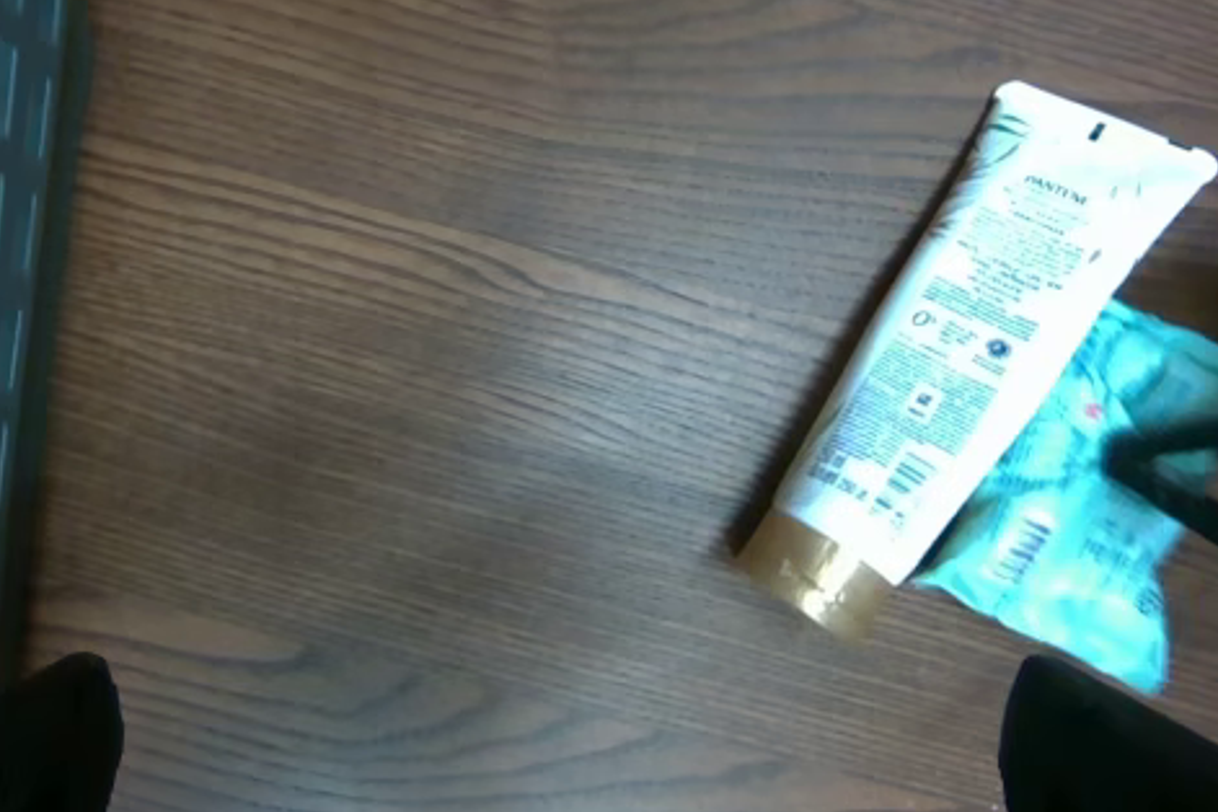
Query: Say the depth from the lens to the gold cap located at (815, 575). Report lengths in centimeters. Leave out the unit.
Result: 27.0
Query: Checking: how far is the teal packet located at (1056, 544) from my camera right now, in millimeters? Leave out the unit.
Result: 287
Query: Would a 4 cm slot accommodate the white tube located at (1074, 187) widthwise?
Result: No
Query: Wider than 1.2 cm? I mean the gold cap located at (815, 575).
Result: Yes
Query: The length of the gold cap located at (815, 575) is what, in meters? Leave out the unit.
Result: 0.046
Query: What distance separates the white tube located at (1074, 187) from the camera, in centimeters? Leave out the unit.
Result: 28.9
